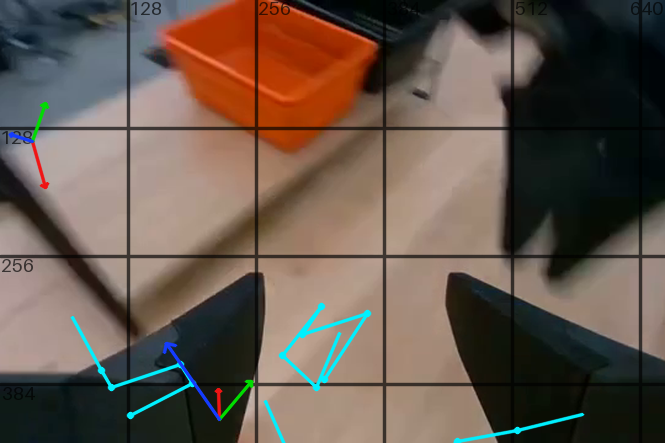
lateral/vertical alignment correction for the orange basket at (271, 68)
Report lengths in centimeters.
left 6, then up 7
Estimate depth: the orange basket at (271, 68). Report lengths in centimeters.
41
